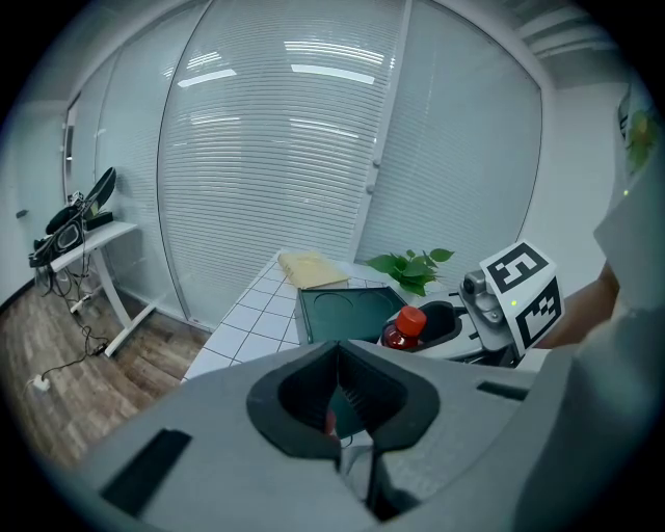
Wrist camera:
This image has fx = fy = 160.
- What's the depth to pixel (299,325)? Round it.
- Close to 0.29 m.
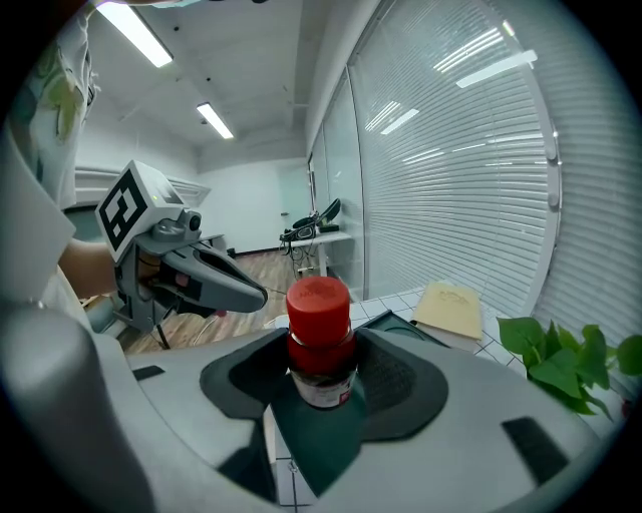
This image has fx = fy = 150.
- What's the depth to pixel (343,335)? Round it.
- Close to 0.07 m.
